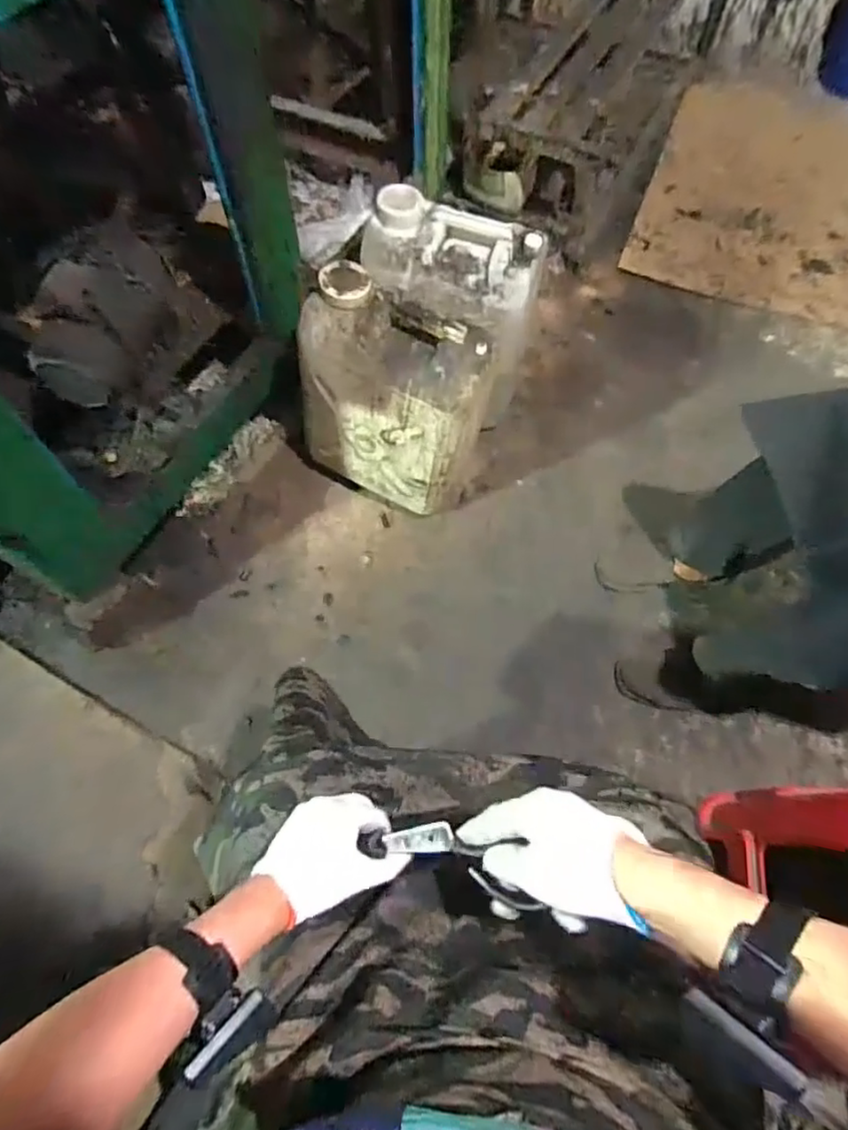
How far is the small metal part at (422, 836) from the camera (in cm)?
53.6
